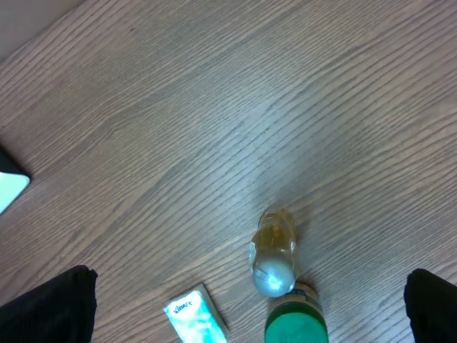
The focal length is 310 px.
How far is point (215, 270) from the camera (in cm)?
40.0
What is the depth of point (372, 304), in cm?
38.4
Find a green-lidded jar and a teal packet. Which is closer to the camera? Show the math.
Green-lidded jar: pixel (295, 325), depth ≈ 30.8 cm
Teal packet: pixel (191, 312), depth ≈ 37.7 cm
Compare the depths: 30.8 < 37.7
Closer to the camera: green-lidded jar
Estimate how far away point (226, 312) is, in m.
0.400
